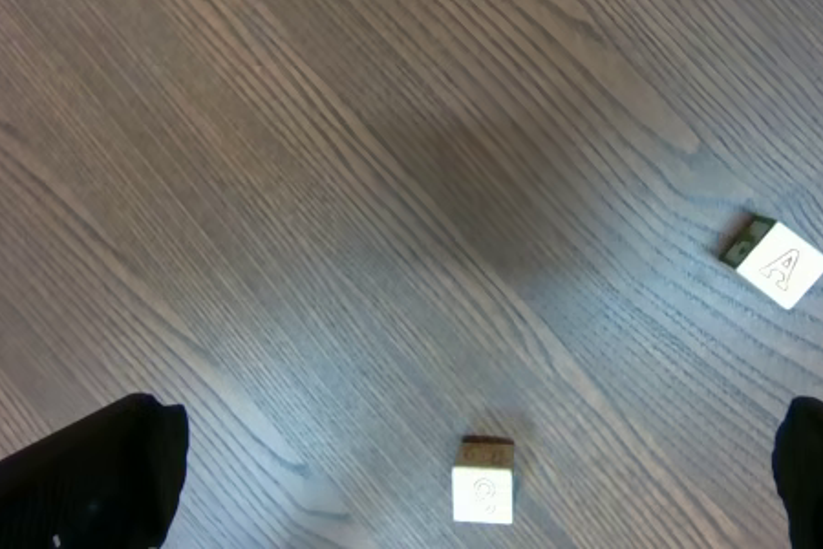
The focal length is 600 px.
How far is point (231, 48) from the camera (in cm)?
33.5
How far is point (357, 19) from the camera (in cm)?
32.3
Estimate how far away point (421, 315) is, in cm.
33.2
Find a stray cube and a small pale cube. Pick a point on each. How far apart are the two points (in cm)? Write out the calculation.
Stray cube: pixel (774, 258), depth: about 27.1 cm
Small pale cube: pixel (481, 473), depth: about 30.2 cm
Difference in the image plane: about 17.3 cm
Depth difference = 30.2 - 27.1 = 3.1 cm
Total distance = sqrt(difference in the image plane^2 + depth difference^2) = sqrt(17.3^2 + 3.1^2) = 17.6 cm
